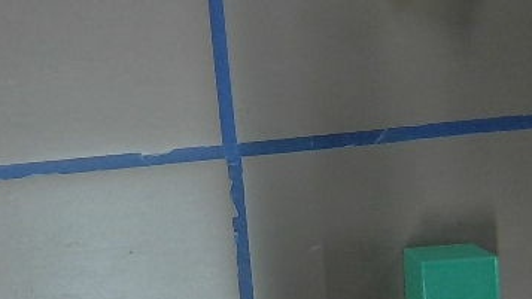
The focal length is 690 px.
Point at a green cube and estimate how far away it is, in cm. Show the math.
Position in the image: (452, 280)
Edges: (405, 292), (497, 287)
Apparent size = sqrt((497 - 405)^2 + (292 - 287)^2) = 92 px
True size ≈ 6.0 cm
Distance = focal length * true size / apparent size = 690 * 6.0 / 92 = 45.0 cm
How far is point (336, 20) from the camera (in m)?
0.465
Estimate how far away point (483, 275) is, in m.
0.435
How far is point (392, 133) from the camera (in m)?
0.474
